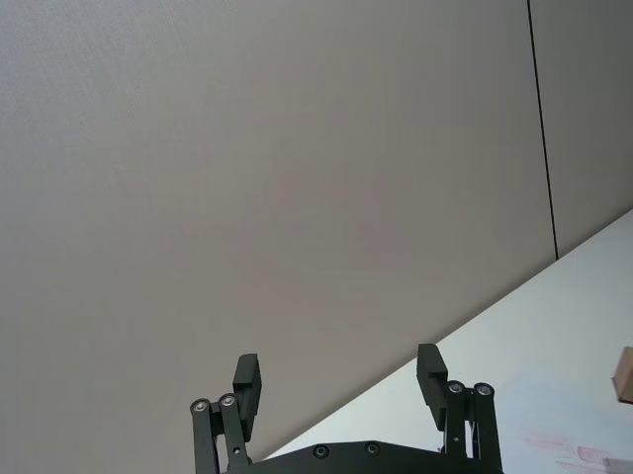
The surface at [384, 415] appears at a camera distance of 0.375 metres.
Of the two, the surface at [179, 422] and the surface at [111, 159], the farther is the surface at [179, 422].
In this image, the depth of the surface at [37, 48] is roughly 0.249 metres.
From the viewpoint of this photo, the surface at [397, 247] is 0.420 metres away.
From the lens, the surface at [26, 230] is about 0.258 metres away.
A string stretched from the surface at [397, 247] to the surface at [26, 230] would measure 0.324 metres.
The camera sees the surface at [363, 295] at a depth of 0.405 metres.
The estimated distance from the surface at [37, 48] to the surface at [179, 422] is 0.295 metres.
